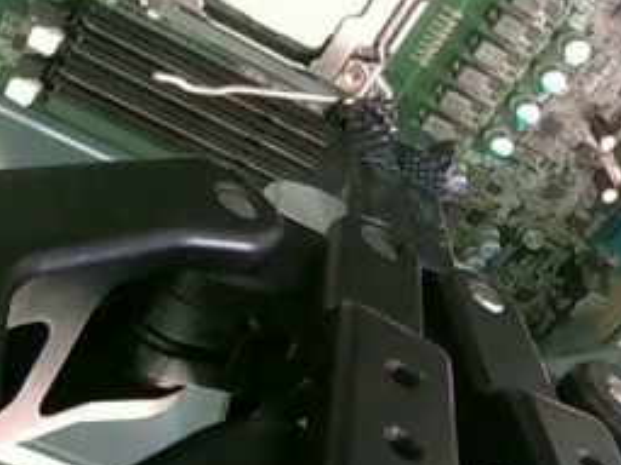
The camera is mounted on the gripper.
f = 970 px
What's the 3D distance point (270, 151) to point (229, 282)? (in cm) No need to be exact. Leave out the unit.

23

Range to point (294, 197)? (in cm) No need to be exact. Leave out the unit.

13

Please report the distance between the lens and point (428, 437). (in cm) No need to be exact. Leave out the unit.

9

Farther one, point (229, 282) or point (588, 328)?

point (588, 328)

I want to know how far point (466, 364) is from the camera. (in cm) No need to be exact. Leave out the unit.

11

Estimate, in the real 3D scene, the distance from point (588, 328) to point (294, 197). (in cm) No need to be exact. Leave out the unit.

25

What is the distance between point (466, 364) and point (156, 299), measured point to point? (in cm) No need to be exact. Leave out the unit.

4

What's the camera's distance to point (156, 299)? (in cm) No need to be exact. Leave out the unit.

11

